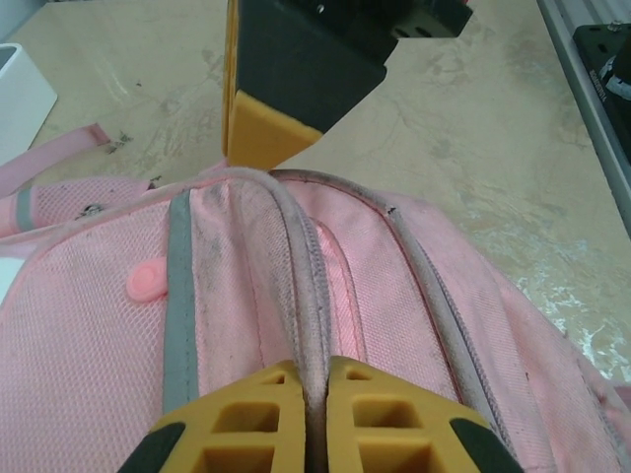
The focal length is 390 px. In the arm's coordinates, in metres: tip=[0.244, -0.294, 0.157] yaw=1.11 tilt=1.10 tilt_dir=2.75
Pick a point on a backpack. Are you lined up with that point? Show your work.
Backpack: at (148, 300)
Going straight down, the gripper lands at: (319, 379)
Error right in the picture ≈ -0.059 m
Error up in the picture ≈ 0.031 m
Picture right, in the arm's axes = (cos(yaw), sin(yaw)) = (cos(1.11), sin(1.11)) = (0.445, 0.896)
Picture up, in the arm's axes = (-sin(yaw), cos(yaw)) = (-0.896, 0.445)
Move = error right * picture right + error up * picture up = -0.059 * (0.445, 0.896) + 0.031 * (-0.896, 0.445) = (-0.054, -0.039) m
Target = tip + move = (0.244, -0.294) + (-0.054, -0.039) = (0.190, -0.333) m
Distance to move = sqrt((-0.054)^2 + (-0.039)^2) = 0.067 m
Lined up (within 0.02 m)? 0.067 >= 0.02, so no
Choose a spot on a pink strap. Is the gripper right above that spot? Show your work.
Pink strap: at (23, 168)
Going straight down, the gripper lands at: (319, 379)
Error right in the picture ≈ -0.304 m
Error up in the picture ≈ 0.241 m
Picture right, in the arm's axes = (cos(yaw), sin(yaw)) = (cos(1.11), sin(1.11)) = (0.445, 0.896)
Picture up, in the arm's axes = (-sin(yaw), cos(yaw)) = (-0.896, 0.445)
Move = error right * picture right + error up * picture up = -0.304 * (0.445, 0.896) + 0.241 * (-0.896, 0.445) = (-0.351, -0.165) m
Target = tip + move = (0.244, -0.294) + (-0.351, -0.165) = (-0.107, -0.459) m
Distance to move = sqrt((-0.351)^2 + (-0.165)^2) = 0.388 m
Lined up (within 0.02 m)? 0.388 >= 0.02, so no
